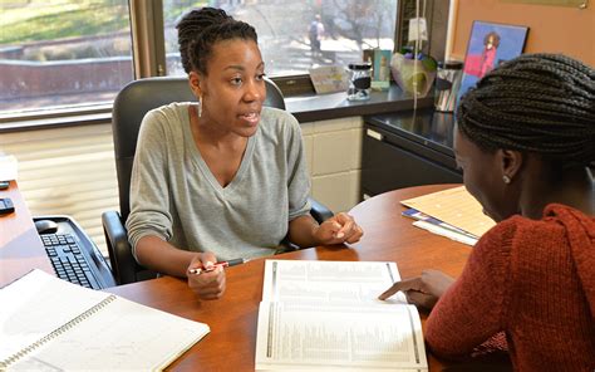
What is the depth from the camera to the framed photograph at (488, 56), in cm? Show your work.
Edges: (477, 20), (459, 102)
Actual span across the line of sight ≈ 34.9 cm
Span in the image = √((477 − 459)² + (102 − 20)²) = 84 px
Focal length ≈ 620 px
Distance from the camera = focal length × actual span ÷ span in the image = 620 × 34.9 ÷ 84 = 257.6 cm
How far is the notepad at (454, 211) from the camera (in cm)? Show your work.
Edges: (405, 199), (483, 234)
Actual span across the line of sight ≈ 22.2 cm
Span in the image = √((483 − 405)² + (234 − 199)²) = 85 px
Distance from the camera = focal length × actual span ÷ span in the image = 620 × 22.2 ÷ 85 = 161.9 cm
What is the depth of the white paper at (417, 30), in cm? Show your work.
Edges: (417, 17), (417, 40)
Actual span across the line of sight ≈ 10.9 cm
Span in the image = 40 − 17 = 23 px
Distance from the camera = focal length × actual span ÷ span in the image = 620 × 10.9 ÷ 23 = 293.8 cm
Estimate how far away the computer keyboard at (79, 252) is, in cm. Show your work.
Edges: (33, 217), (115, 285)
Actual span across the line of sight ≈ 26.0 cm
Span in the image = √((115 − 33)² + (285 − 217)²) = 107 px
Distance from the camera = focal length × actual span ÷ span in the image = 620 × 26.0 ÷ 107 = 150.7 cm
